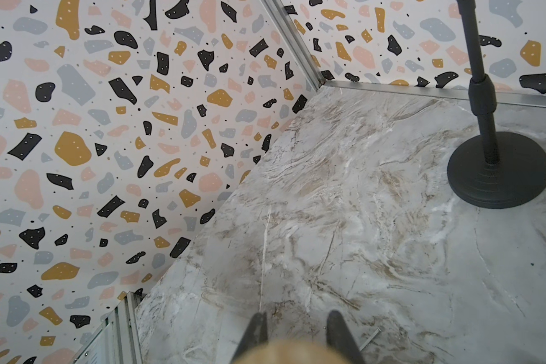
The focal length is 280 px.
Moving straight along its axis, the tool tip reaches the level of the round-based stand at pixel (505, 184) after 25cm.
Laterally, the round-based stand lies away from the gripper tips by 26cm right.
